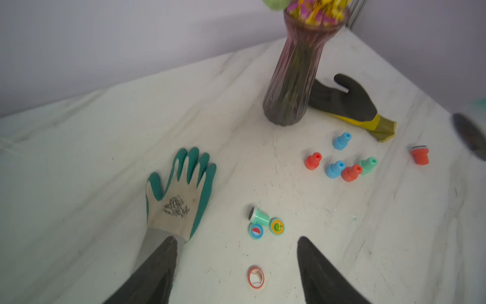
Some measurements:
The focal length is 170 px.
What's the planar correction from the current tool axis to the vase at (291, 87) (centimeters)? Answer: 10.3 centimeters to the right and 4.0 centimeters up.
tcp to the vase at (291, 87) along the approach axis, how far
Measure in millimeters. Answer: 286 millimeters.
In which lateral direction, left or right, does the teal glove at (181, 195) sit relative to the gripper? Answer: Left.
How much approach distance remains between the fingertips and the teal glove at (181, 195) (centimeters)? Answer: 19.2 centimeters.
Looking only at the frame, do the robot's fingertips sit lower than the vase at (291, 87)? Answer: Yes.
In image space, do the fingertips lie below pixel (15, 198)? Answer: Yes.
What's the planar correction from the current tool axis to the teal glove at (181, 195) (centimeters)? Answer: 11.0 centimeters to the left and 13.2 centimeters down.
